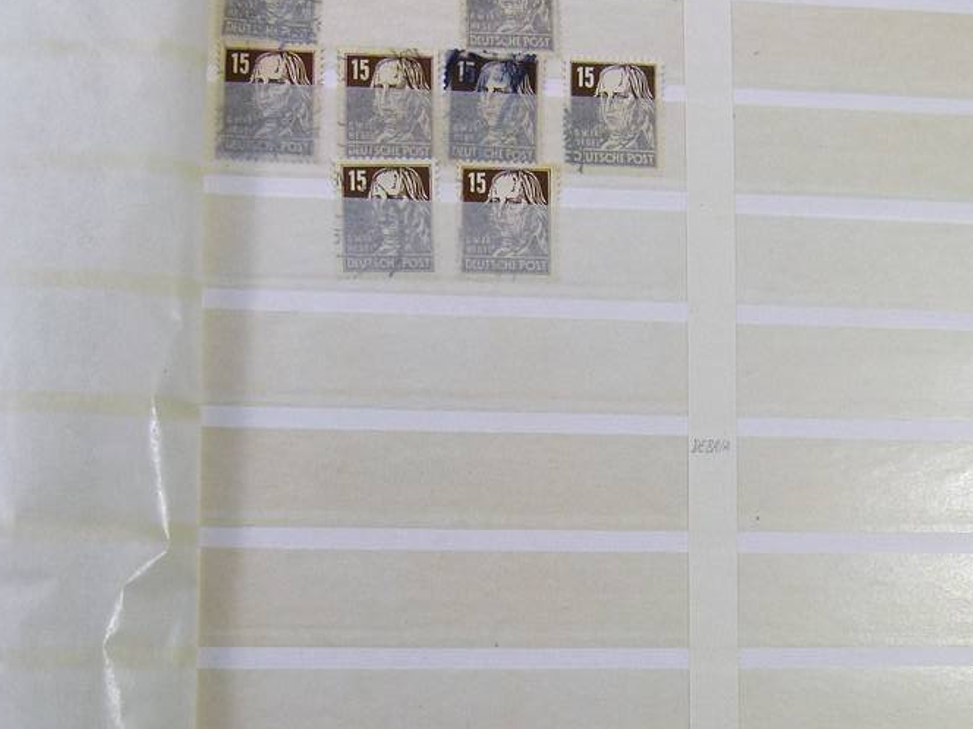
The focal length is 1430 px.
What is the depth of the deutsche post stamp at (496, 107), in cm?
30.8
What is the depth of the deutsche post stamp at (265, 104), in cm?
30.2
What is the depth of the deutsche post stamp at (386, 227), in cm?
30.4
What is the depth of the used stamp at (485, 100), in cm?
30.8
